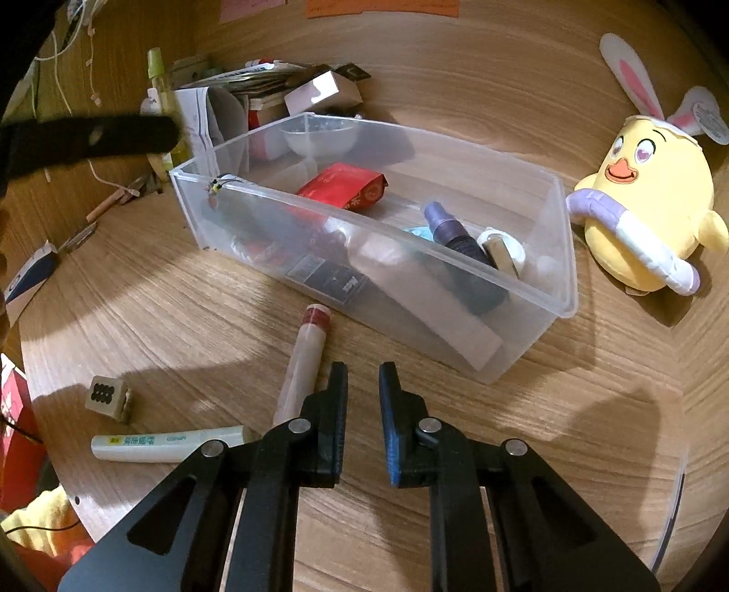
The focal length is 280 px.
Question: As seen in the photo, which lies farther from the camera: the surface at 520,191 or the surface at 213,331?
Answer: surface at 520,191

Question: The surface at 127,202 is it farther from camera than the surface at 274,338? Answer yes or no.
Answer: Yes.

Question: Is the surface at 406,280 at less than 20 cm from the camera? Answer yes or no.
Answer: Yes.

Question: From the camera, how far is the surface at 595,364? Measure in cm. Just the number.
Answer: 14.2

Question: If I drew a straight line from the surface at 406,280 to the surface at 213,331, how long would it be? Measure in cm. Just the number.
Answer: 12.6

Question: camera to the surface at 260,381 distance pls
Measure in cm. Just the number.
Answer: 14.3

